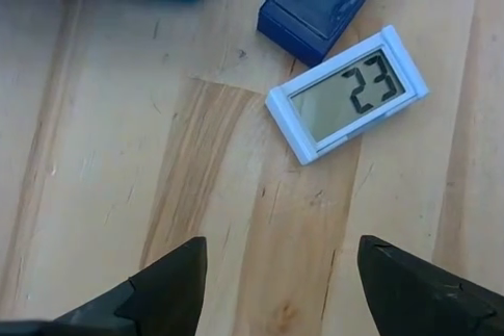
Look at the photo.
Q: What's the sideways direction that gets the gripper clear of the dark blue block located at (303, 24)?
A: left
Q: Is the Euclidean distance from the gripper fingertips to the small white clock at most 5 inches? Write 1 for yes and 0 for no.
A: 1
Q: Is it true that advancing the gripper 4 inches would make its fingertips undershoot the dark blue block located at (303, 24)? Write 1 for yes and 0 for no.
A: 0
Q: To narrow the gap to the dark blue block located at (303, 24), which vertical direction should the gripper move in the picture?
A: up
